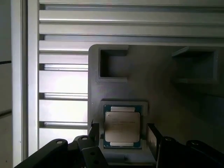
> distance from camera to the cpu at (122, 127), in cm?
16.6 cm
> Depth-wise, which is further back, the point at (44, 108) or the point at (148, 142)?
the point at (44, 108)
> Tell me if the grey fixture plate at (115, 91) is farther away than the point at (96, 129).
yes
> i need the depth for the point at (157, 162)
Use cm.
10.7 cm
